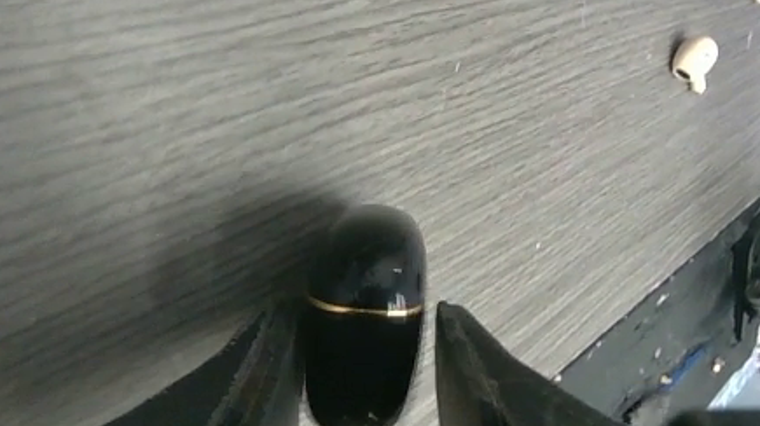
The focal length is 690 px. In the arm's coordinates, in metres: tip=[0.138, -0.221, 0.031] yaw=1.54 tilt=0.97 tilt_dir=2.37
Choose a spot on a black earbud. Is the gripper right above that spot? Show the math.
Black earbud: pixel (366, 301)
Spot straight below the gripper: (310, 294)
Gap right in the picture: about -0.017 m (as if seen from straight overhead; perspective puts the point's pixel right of the landing spot)
Gap up in the picture: about 0.011 m
Picture right, in the arm's axes = (cos(yaw), sin(yaw)) = (cos(1.54), sin(1.54)) = (0.031, 1.000)
Picture up, in the arm's axes = (-sin(yaw), cos(yaw)) = (-1.000, 0.031)
Move = gap right * picture right + gap up * picture up = -0.017 * (0.031, 1.000) + 0.011 * (-1.000, 0.031) = (-0.012, -0.017) m
Target = tip + move = (0.138, -0.221) + (-0.012, -0.017) = (0.126, -0.238) m
Distance to move = sqrt((-0.012)^2 + (-0.017)^2) = 0.021 m
Lined up (within 0.02 m)? 0.021 >= 0.02, so no
